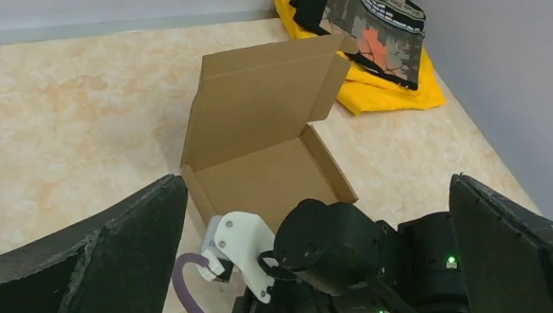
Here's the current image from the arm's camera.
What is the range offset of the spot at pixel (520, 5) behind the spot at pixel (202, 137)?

10.2 inches

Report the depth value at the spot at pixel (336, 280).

13.1 inches

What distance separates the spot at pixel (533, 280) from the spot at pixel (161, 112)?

23.0 inches

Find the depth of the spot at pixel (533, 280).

3.5 inches

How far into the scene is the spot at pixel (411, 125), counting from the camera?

31.5 inches

